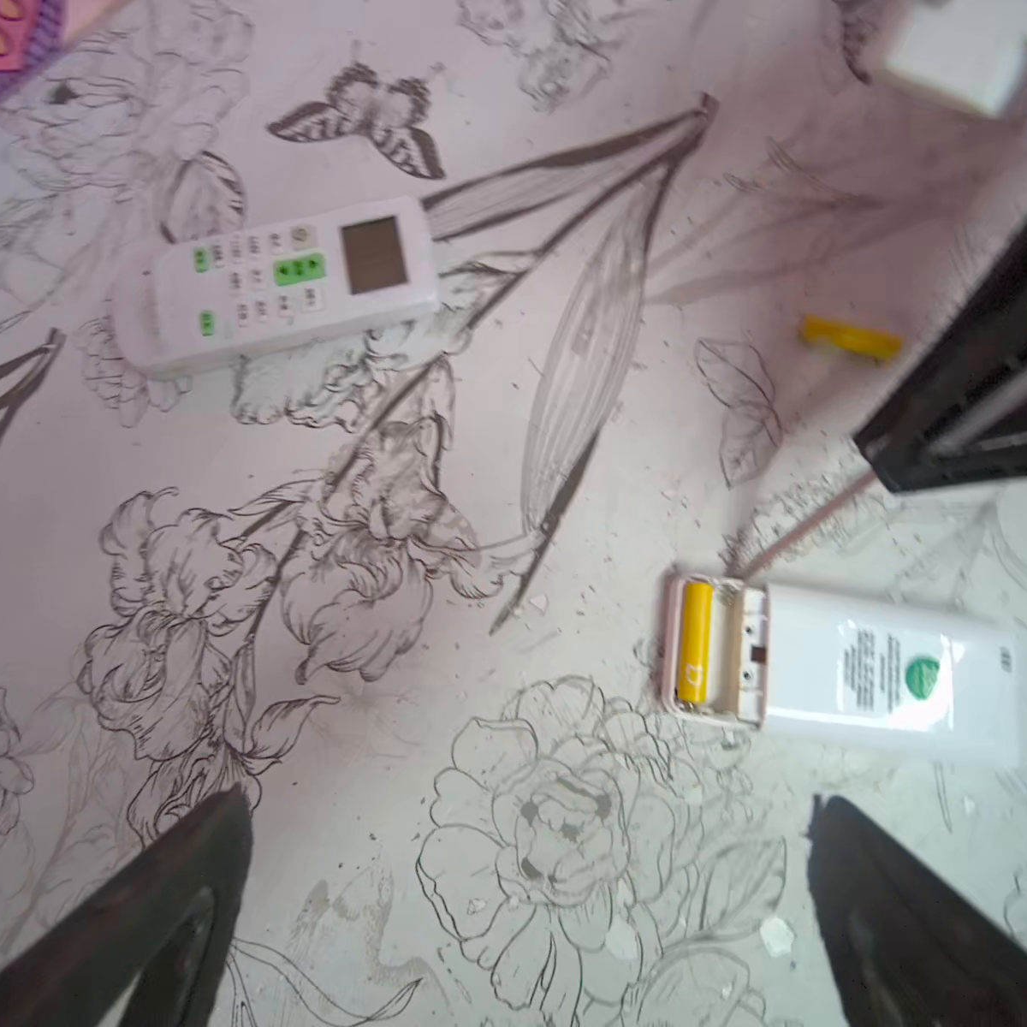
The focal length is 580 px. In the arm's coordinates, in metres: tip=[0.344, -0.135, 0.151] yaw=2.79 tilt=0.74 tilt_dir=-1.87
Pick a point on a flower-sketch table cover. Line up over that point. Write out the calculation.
Flower-sketch table cover: pixel (97, 593)
Where the gripper would land: (536, 741)
Offset right in the image ≈ -0.188 m
Offset up in the image ≈ 0.058 m
Image right, in the arm's axes = (cos(yaw), sin(yaw)) = (cos(2.79), sin(2.79)) = (-0.939, 0.344)
Image up, in the arm's axes = (-sin(yaw), cos(yaw)) = (-0.344, -0.939)
Move = offset right × image right + offset up × image up = -0.188 × (-0.939, 0.344) + 0.058 × (-0.344, -0.939) = (0.157, -0.119) m
Goal = tip + move = (0.344, -0.135) + (0.157, -0.119) = (0.501, -0.254) m
Distance to move = √(0.157² + (-0.119)²) = 0.197 m
Lined up before the move (within 0.02 m)? 0.197 ≥ 0.02, so no
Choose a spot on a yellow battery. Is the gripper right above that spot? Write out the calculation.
Yellow battery: pixel (697, 593)
Where the gripper would land: (536, 741)
Offset right in the image ≈ 0.065 m
Offset up in the image ≈ 0.053 m
Image right, in the arm's axes = (cos(yaw), sin(yaw)) = (cos(2.79), sin(2.79)) = (-0.939, 0.344)
Image up, in the arm's axes = (-sin(yaw), cos(yaw)) = (-0.344, -0.939)
Move = offset right × image right + offset up × image up = 0.065 × (-0.939, 0.344) + 0.053 × (-0.344, -0.939) = (-0.079, -0.027) m
Goal = tip + move = (0.344, -0.135) + (-0.079, -0.027) = (0.265, -0.162) m
Distance to move = √((-0.079)² + (-0.027)²) = 0.083 m
Lined up (within 0.02 m)? 0.083 ≥ 0.02, so no
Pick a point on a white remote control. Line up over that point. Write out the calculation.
White remote control: pixel (258, 290)
Where the gripper would land: (536, 741)
Offset right in the image ≈ -0.122 m
Offset up in the image ≈ 0.181 m
Image right, in the arm's axes = (cos(yaw), sin(yaw)) = (cos(2.79), sin(2.79)) = (-0.939, 0.344)
Image up, in the arm's axes = (-sin(yaw), cos(yaw)) = (-0.344, -0.939)
Move = offset right × image right + offset up × image up = -0.122 × (-0.939, 0.344) + 0.181 × (-0.344, -0.939) = (0.052, -0.212) m
Goal = tip + move = (0.344, -0.135) + (0.052, -0.212) = (0.396, -0.347) m
Distance to move = √(0.052² + (-0.212)²) = 0.218 m
Lined up before the move (within 0.02 m)? 0.218 ≥ 0.02, so no
